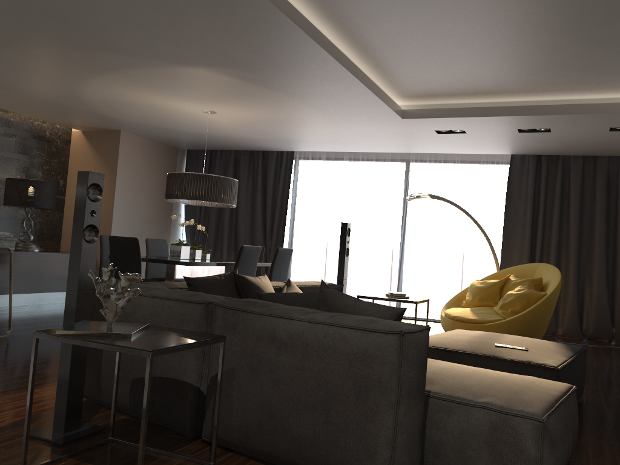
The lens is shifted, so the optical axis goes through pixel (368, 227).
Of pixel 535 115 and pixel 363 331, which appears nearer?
pixel 363 331

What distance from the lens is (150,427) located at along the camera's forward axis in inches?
108

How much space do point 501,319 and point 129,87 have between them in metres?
4.48

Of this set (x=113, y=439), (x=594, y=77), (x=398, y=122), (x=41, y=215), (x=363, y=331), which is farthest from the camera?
(x=41, y=215)

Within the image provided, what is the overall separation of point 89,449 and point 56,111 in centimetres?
575

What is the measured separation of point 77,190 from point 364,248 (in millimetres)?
6016

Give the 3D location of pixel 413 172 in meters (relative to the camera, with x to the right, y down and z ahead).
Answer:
(0.70, -0.85, 8.36)

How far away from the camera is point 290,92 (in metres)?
5.26

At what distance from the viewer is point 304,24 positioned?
3.77 meters

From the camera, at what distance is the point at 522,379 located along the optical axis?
101 inches

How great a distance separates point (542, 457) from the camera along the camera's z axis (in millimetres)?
2063

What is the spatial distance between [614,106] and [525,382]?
370cm

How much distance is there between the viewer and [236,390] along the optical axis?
2.40m

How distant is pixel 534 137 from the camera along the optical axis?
641 cm

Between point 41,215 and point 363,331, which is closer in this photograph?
point 363,331

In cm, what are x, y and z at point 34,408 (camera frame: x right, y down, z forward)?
(-182, 99, 290)

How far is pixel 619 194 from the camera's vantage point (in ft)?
23.5

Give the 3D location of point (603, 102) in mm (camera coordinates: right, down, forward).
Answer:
(2361, -1252, 5354)

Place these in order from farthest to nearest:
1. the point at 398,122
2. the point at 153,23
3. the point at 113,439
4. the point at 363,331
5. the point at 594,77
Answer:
1. the point at 398,122
2. the point at 594,77
3. the point at 153,23
4. the point at 113,439
5. the point at 363,331

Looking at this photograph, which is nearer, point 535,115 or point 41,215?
point 535,115

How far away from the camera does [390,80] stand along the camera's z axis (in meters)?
5.27

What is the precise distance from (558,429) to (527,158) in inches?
231

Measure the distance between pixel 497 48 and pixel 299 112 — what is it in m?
2.50
